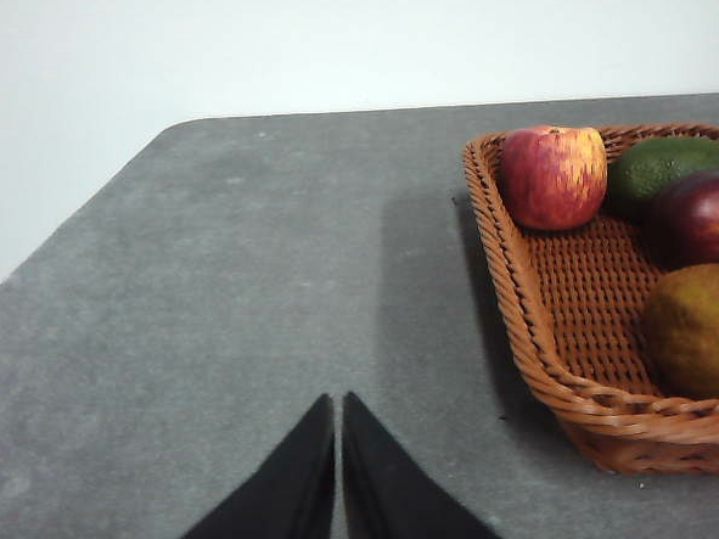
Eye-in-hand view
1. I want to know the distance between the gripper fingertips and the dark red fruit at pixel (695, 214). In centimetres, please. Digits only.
28.1
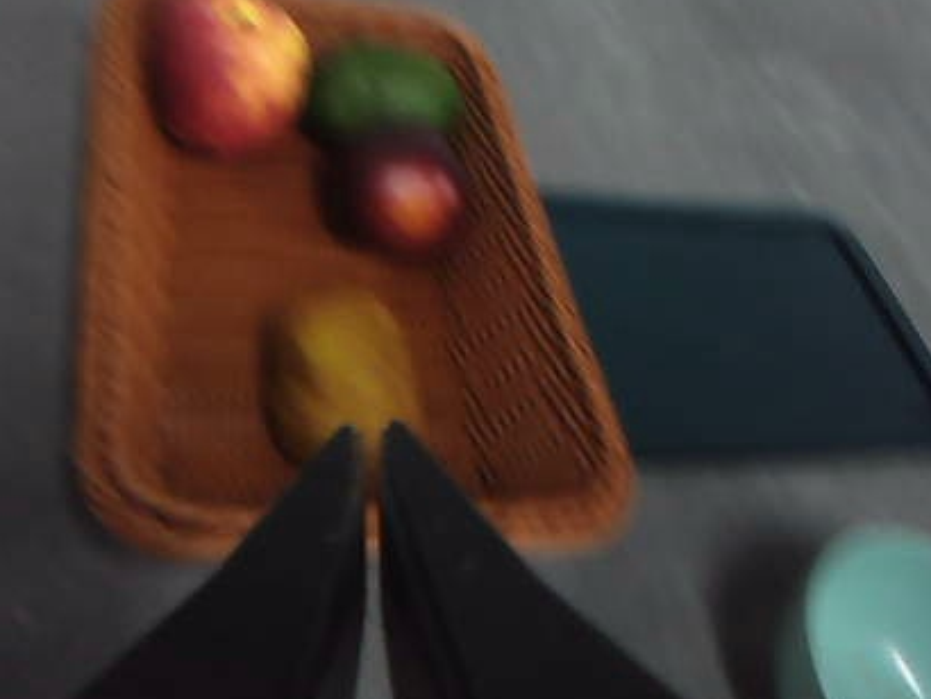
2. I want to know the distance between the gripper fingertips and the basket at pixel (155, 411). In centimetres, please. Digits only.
27.8
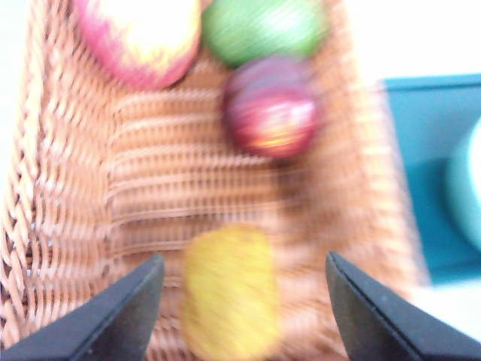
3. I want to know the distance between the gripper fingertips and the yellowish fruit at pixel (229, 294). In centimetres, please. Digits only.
5.0
